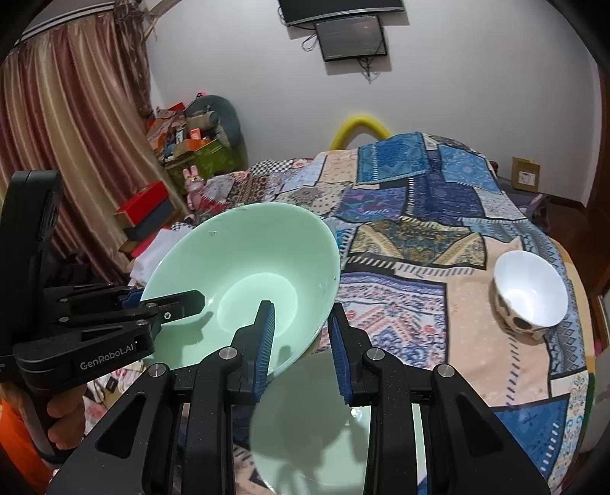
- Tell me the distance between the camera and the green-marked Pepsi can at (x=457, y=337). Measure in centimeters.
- There isn't a green-marked Pepsi can in this view.
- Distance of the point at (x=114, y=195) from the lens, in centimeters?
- 122 centimeters
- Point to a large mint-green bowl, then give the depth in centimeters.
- (x=244, y=266), 19 centimeters
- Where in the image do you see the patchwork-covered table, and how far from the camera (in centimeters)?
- (x=419, y=236), 35 centimeters
